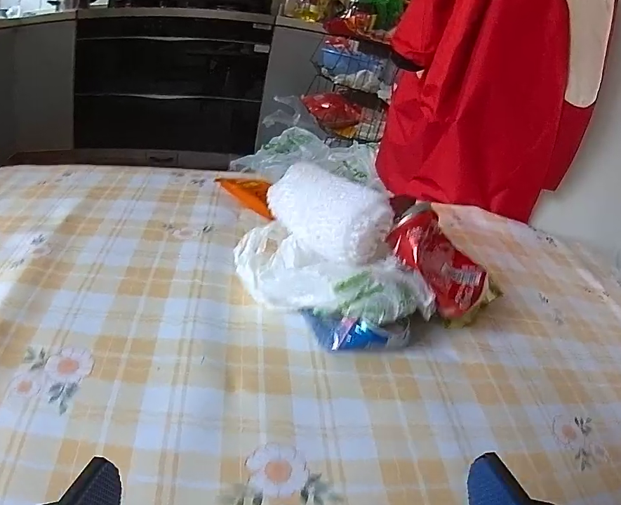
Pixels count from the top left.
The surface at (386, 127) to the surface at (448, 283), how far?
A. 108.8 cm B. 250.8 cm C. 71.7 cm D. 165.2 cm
C
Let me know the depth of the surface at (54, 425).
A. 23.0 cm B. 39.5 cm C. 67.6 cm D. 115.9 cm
A
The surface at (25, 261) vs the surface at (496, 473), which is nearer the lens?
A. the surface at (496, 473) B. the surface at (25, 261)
A
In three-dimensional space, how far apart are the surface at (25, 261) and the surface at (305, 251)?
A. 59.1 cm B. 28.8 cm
B
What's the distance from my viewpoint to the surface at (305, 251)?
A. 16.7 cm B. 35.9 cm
B
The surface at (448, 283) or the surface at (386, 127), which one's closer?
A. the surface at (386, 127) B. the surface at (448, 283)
B
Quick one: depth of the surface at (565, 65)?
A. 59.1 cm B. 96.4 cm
A
